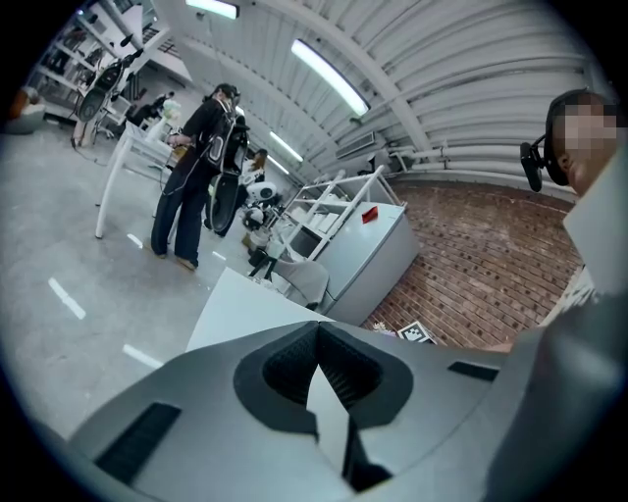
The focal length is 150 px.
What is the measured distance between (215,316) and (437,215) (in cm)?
195.3

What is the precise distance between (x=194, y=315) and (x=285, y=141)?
466.2cm

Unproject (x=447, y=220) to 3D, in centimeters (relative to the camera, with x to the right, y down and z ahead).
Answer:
(136.5, -29.4, 122.3)

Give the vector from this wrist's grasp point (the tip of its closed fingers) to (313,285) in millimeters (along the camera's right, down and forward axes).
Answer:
(-28, 239, 1024)

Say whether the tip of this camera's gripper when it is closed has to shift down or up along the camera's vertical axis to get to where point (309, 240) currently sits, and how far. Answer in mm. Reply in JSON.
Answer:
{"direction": "up", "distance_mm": 170}

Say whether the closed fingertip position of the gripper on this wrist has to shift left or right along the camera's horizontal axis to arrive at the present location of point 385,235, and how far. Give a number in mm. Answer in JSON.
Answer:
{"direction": "right", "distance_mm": 487}

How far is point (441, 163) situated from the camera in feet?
4.195

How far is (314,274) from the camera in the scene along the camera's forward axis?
1.188 meters

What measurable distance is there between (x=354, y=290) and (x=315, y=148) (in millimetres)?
3789

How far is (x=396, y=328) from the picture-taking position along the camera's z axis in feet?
3.591

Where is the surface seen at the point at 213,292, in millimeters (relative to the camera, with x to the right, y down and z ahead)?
(-205, 89, 255)

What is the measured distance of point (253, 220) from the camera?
12.393 ft

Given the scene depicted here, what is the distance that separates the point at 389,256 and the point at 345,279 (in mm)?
400

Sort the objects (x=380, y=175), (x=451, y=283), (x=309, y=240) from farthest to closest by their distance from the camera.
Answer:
(x=309, y=240) → (x=380, y=175) → (x=451, y=283)

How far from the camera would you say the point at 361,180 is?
167.5cm

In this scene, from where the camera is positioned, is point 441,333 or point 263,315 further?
point 441,333

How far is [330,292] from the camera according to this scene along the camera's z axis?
108.0cm

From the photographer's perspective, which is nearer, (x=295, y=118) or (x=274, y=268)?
(x=274, y=268)

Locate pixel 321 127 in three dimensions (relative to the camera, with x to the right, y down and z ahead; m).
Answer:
(0.115, -2.626, 2.696)

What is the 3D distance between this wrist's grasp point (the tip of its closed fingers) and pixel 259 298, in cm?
30.1

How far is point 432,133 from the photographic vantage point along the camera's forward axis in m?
1.328

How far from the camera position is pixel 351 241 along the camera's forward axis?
4.020 ft

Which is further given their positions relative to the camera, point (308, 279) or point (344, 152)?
point (344, 152)

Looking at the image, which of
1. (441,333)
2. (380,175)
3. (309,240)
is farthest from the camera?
(309,240)

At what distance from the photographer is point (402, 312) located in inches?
44.90

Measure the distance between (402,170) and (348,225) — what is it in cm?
150.3

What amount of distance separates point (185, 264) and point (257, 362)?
155.4 cm
